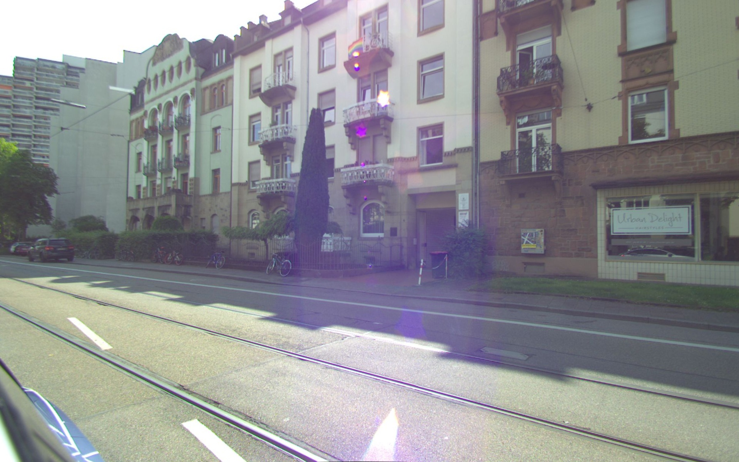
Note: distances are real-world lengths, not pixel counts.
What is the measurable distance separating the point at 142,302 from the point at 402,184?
45.4ft

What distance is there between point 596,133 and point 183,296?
52.3 feet

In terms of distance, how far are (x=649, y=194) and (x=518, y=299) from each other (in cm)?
776

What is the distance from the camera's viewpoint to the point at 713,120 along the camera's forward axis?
1311 cm

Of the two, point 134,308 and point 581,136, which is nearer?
point 134,308

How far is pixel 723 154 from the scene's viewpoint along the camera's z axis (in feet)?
42.3

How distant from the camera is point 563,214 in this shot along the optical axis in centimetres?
1579

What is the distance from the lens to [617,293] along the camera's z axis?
1014cm

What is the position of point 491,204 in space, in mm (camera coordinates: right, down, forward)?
(5870, -1111, 17627)

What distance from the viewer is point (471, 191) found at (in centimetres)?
1803

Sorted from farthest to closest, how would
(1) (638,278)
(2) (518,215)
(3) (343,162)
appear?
(3) (343,162)
(2) (518,215)
(1) (638,278)

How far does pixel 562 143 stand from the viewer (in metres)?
15.9

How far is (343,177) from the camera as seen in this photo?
23.3 m

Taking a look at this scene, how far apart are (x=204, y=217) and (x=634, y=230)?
29909 mm

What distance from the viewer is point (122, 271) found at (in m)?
20.5

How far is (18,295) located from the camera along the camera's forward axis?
10.4 meters

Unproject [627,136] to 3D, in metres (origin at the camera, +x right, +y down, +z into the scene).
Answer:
(10.01, -3.43, 14.57)

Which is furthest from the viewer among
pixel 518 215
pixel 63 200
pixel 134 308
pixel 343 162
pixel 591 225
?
pixel 63 200

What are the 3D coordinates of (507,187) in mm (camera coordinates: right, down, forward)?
(6236, -1780, 16699)

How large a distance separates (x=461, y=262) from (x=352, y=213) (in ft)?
27.8

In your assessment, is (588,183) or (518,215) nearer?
(588,183)

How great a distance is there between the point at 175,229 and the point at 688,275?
28754mm

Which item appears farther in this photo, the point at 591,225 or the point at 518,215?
the point at 518,215
